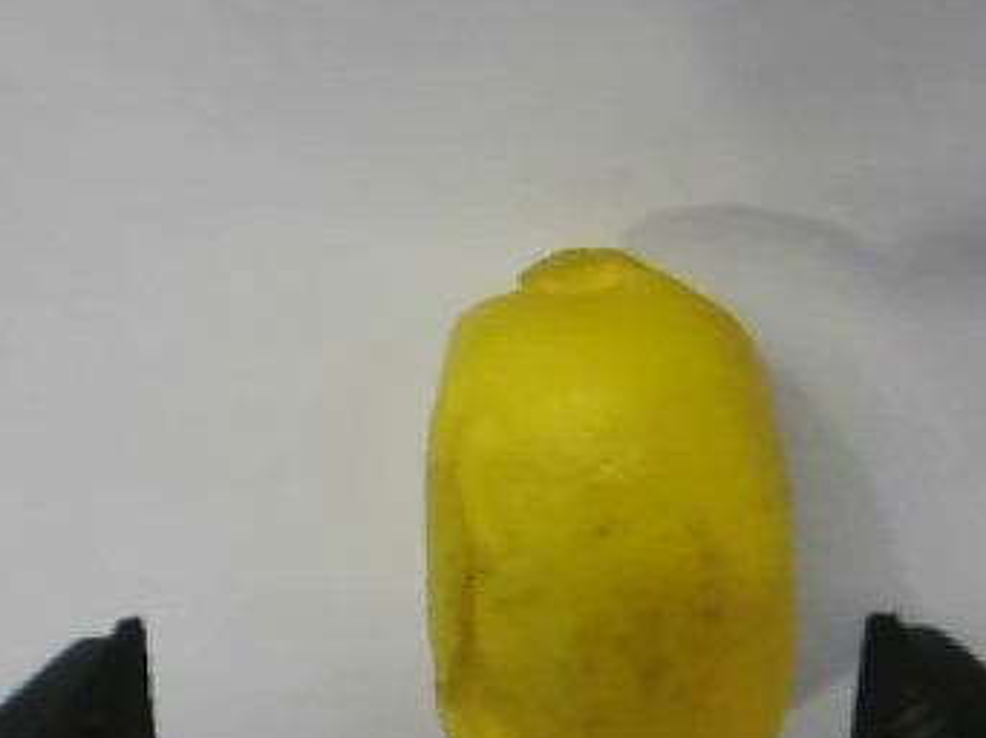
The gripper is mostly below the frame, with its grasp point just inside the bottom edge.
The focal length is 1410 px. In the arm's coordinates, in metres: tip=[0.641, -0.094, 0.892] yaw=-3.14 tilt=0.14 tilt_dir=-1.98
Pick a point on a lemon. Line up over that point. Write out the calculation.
Lemon: pixel (612, 552)
Spot straight below the gripper: (481, 599)
Gap right in the picture ≈ 0.013 m
Gap up in the picture ≈ 0.006 m
Picture right, in the arm's axes = (cos(yaw), sin(yaw)) = (cos(-3.14), sin(-3.14)) = (-1.000, -0.002)
Picture up, in the arm's axes = (-sin(yaw), cos(yaw)) = (0.002, -1.000)
Move = gap right × picture right + gap up × picture up = 0.013 × (-1.000, -0.002) + 0.006 × (0.002, -1.000) = (-0.013, -0.006) m
Goal = tip + move = (0.641, -0.094) + (-0.013, -0.006) = (0.628, -0.100) m
Distance to move = √((-0.013)² + (-0.006)²) = 0.014 m
Lined up before the move (within 0.02 m)? 0.014 < 0.02, so yes
